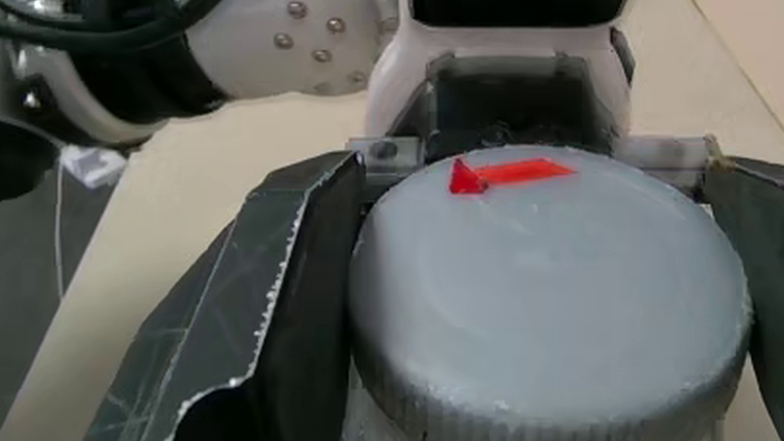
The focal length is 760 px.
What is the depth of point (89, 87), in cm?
23.7
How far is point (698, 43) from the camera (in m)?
0.571
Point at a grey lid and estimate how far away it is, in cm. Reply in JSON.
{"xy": [551, 328], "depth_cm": 7.8}
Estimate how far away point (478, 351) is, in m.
0.076
